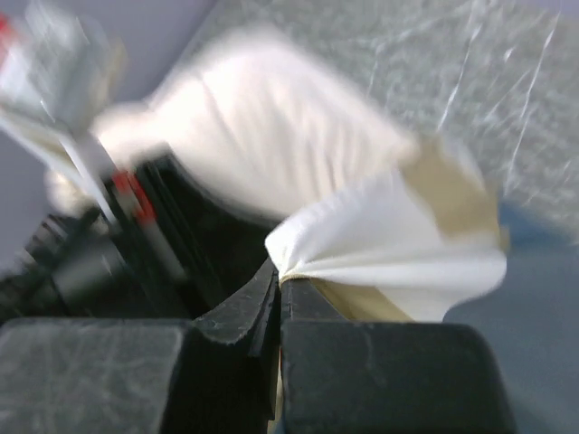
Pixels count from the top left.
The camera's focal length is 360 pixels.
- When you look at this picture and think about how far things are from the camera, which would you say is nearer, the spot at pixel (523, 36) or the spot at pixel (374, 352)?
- The spot at pixel (374, 352), by the look of it.
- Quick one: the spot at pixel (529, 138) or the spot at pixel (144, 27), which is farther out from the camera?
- The spot at pixel (144, 27), it's more distant.
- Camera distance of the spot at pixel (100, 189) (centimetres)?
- That's 14.6 cm.
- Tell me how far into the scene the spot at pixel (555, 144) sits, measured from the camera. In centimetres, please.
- Depth: 48.3 cm.
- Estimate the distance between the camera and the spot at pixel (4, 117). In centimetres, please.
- 12.5 cm or so.
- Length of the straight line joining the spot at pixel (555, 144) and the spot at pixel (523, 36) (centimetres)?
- Around 17.8 cm.
